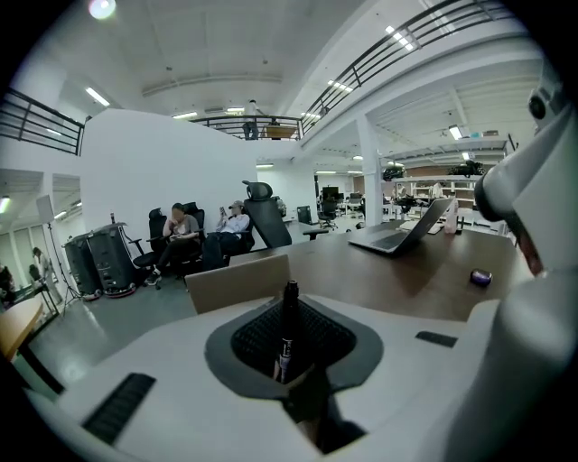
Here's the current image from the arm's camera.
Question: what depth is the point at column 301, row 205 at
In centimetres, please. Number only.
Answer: 551.4

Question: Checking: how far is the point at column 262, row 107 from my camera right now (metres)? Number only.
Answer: 5.277

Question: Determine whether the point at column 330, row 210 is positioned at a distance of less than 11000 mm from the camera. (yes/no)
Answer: yes

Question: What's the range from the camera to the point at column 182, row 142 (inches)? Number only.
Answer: 67.9

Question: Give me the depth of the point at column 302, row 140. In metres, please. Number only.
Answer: 3.633

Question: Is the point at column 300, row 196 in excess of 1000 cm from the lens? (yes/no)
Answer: no

